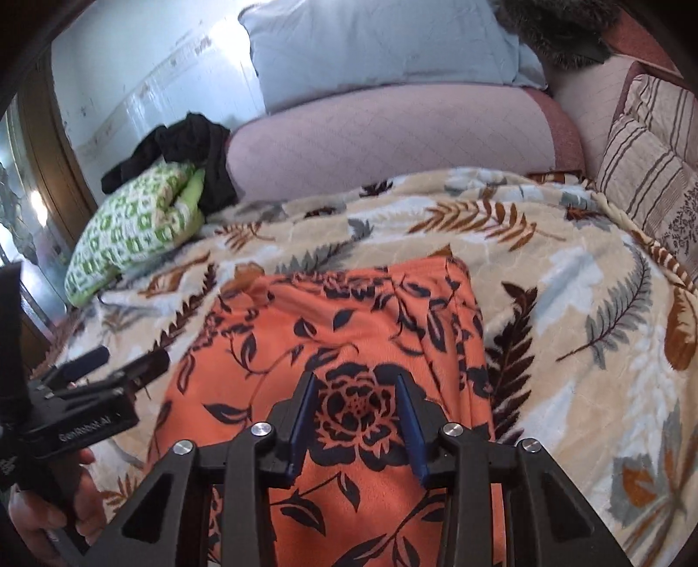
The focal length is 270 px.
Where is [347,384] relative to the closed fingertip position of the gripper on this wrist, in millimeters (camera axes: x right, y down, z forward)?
(-5, 9, 22)

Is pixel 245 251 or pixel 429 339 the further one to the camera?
pixel 245 251

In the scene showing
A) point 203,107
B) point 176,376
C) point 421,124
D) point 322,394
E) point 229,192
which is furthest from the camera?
point 203,107

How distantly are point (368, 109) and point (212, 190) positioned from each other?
1.112ft

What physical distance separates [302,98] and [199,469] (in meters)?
0.620

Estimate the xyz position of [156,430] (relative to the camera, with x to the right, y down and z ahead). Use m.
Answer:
(-0.137, 0.086, 0.134)

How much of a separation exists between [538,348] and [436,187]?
11.42 inches

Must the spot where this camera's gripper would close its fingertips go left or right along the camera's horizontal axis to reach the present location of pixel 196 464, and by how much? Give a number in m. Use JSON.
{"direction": "left", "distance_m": 0.049}

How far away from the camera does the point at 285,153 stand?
0.415 m

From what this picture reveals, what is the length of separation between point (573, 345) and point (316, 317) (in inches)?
8.66

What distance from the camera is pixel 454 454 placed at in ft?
0.225

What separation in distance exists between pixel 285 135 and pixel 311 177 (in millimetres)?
104

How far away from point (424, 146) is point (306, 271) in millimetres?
280

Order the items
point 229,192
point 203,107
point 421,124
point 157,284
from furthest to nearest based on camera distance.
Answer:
point 203,107, point 229,192, point 157,284, point 421,124

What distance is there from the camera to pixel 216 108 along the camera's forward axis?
563mm

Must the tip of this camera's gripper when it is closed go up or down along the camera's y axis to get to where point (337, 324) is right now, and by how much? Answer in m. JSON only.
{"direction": "up", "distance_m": 0.024}

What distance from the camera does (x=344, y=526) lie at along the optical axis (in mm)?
93

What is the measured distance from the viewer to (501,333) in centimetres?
19.9

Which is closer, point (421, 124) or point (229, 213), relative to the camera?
point (421, 124)

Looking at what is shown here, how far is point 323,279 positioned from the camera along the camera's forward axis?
9.39 inches

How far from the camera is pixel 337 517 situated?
0.320 ft

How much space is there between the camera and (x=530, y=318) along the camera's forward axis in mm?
200

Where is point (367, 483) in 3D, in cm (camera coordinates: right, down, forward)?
(0.7, 8.6, 11.0)

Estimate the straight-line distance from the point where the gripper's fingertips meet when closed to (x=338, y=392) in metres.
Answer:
0.026

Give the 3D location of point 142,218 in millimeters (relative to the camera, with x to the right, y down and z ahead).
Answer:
(-405, -170, 373)

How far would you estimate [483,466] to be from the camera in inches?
2.32
